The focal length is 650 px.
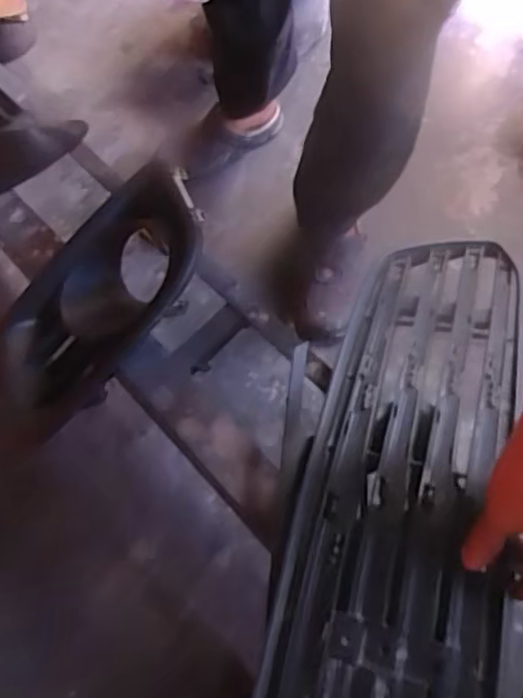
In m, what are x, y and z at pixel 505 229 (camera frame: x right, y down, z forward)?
(0.428, -0.214, 1.115)

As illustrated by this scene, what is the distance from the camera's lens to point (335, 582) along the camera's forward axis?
53.9 cm

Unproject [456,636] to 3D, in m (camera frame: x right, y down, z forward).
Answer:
(0.150, 0.212, 0.544)

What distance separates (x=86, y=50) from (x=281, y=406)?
0.90m

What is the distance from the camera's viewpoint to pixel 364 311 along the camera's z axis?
2.108ft

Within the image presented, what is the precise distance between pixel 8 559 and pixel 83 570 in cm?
10.0

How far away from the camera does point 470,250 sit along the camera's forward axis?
703 mm

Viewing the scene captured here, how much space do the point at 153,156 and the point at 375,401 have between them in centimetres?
78.7

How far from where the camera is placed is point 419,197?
113.0 centimetres

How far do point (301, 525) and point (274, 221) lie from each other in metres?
0.73

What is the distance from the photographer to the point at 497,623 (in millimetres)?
554

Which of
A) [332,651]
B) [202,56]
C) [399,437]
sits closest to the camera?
[332,651]

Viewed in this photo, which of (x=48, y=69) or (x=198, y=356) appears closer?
(x=198, y=356)

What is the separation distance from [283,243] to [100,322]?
1.691ft

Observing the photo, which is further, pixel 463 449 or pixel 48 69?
pixel 48 69

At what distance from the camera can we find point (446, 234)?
3.654 ft

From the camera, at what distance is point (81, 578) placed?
0.96 m

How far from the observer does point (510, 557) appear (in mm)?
565

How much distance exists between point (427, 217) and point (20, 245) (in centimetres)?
68.1

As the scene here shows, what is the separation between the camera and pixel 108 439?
1020 mm

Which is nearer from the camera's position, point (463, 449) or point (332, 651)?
point (332, 651)

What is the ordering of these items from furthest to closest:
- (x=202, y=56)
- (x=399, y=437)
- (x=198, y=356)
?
(x=202, y=56) → (x=198, y=356) → (x=399, y=437)

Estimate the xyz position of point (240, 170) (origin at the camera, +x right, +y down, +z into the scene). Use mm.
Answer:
(-39, -337, 1177)
